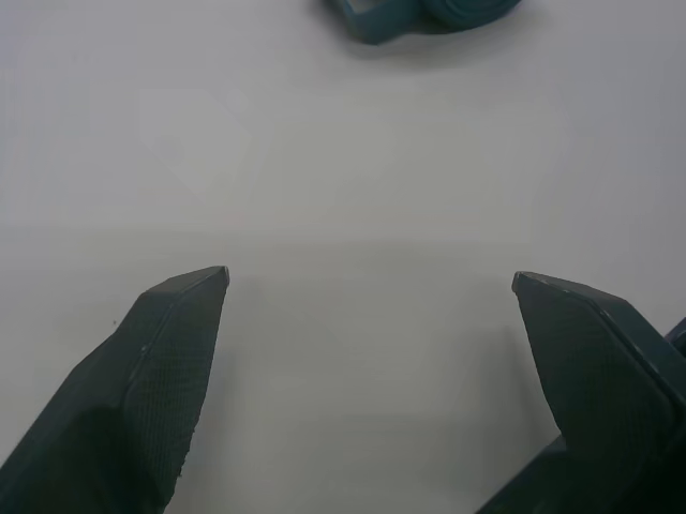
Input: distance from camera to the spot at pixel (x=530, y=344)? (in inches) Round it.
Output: 4 in.
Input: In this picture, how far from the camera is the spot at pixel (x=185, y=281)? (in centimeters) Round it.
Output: 8 cm.
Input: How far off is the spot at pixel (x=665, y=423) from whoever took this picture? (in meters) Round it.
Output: 0.06 m.
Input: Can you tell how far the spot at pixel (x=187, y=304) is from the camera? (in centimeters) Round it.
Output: 8 cm.
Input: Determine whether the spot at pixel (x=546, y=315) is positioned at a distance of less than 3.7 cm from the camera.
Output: No.
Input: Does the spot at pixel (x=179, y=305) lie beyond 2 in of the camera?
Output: Yes.
